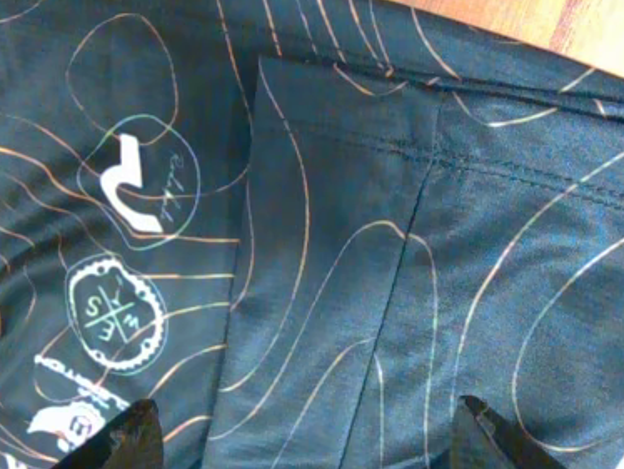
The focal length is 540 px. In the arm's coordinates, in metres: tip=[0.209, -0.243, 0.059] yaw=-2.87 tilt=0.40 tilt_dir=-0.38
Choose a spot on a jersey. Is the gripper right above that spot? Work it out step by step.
Jersey: pixel (444, 262)
Where the gripper would land: (379, 319)
Error right in the image ≈ 0.018 m
Error up in the image ≈ 0.019 m
Image right, in the arm's axes = (cos(yaw), sin(yaw)) = (cos(-2.87), sin(-2.87)) = (-0.963, -0.268)
Image up, in the arm's axes = (-sin(yaw), cos(yaw)) = (0.268, -0.963)
Move = error right · image right + error up · image up = 0.018 · (-0.963, -0.268) + 0.019 · (0.268, -0.963) = (-0.012, -0.023) m
Target = tip + move = (0.209, -0.243) + (-0.012, -0.023) = (0.197, -0.266) m
Distance to move = √((-0.012)² + (-0.023)²) = 0.026 m
Lined up (within 0.02 m)? 0.026 ≥ 0.02, so no
